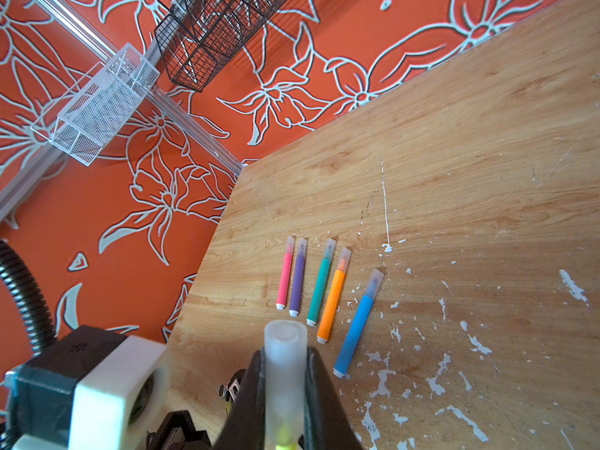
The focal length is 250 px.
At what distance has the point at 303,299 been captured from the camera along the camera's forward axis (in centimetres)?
41.8

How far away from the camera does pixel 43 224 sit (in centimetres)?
52.0

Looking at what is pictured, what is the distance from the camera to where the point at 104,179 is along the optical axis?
61.9 cm

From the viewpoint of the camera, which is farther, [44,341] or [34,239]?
[34,239]

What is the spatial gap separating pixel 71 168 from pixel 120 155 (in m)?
0.116

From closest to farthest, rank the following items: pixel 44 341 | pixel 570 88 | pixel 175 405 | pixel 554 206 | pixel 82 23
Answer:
pixel 44 341 < pixel 554 206 < pixel 570 88 < pixel 175 405 < pixel 82 23

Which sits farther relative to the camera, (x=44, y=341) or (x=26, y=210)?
(x=26, y=210)

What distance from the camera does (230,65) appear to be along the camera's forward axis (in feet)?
2.061

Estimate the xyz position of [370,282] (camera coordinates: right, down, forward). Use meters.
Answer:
(0.093, 0.071, 0.345)

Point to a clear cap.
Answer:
(285, 351)

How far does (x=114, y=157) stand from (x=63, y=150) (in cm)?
11.8

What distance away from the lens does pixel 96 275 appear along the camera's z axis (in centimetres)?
58.0

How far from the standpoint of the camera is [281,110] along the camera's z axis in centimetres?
69.8

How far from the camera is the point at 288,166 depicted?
2.250 feet

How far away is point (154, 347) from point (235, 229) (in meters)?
0.600

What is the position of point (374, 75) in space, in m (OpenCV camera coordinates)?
(0.165, -0.315, 0.569)

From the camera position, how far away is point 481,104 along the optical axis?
0.385 meters

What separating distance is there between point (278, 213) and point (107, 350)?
49.6cm
